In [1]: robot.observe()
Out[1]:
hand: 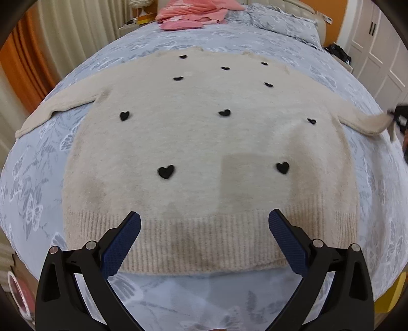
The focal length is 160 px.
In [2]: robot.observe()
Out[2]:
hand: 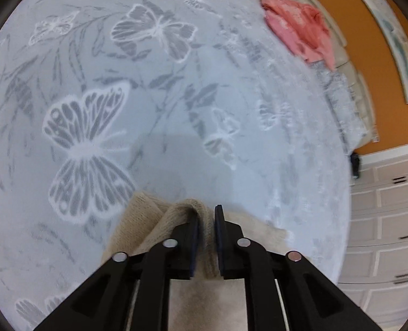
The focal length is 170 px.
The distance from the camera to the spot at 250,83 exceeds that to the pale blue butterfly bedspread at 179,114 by 10 cm.
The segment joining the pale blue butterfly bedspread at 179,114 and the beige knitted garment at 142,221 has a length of 11 cm.
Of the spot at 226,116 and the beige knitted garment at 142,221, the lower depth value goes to the beige knitted garment at 142,221.
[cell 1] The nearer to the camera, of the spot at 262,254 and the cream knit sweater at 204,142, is the spot at 262,254.
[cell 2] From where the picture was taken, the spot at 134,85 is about 13 cm away.
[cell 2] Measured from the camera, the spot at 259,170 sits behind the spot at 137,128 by 9 cm.
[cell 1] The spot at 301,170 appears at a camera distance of 17 cm.
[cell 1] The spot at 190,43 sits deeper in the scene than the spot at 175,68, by 12 cm.
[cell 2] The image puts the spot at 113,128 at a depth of 12 cm.
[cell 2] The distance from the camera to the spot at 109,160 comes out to 11 cm.
